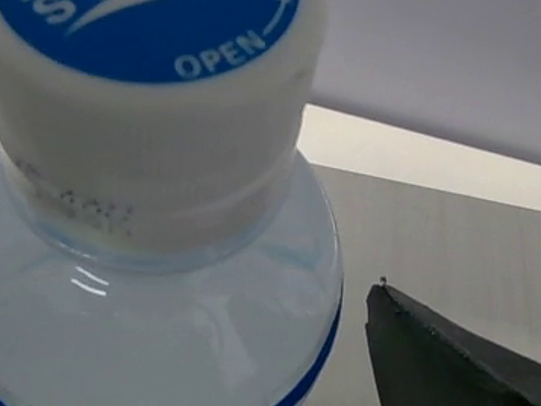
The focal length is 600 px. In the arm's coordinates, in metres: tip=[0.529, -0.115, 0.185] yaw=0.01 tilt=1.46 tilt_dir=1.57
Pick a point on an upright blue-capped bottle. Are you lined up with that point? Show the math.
Upright blue-capped bottle: at (143, 226)
Going straight down, the gripper lands at: (195, 298)
Offset right in the image ≈ -0.013 m
Offset up in the image ≈ -0.029 m (measured in the arm's xy plane; from this camera angle, the point appears above the landing spot)
Image right, in the arm's axes = (cos(yaw), sin(yaw)) = (cos(0.01), sin(0.01)) = (1.000, 0.010)
Image up, in the arm's axes = (-sin(yaw), cos(yaw)) = (-0.010, 1.000)
Move = offset right × image right + offset up × image up = -0.013 × (1.000, 0.010) + (-0.029) × (-0.010, 1.000) = (-0.013, -0.029) m
Goal = tip + move = (0.529, -0.115) + (-0.013, -0.029) = (0.516, -0.144) m
Distance to move = √((-0.013)² + (-0.029)²) = 0.032 m
Lined up (within 0.02 m)? 0.032 ≥ 0.02, so no
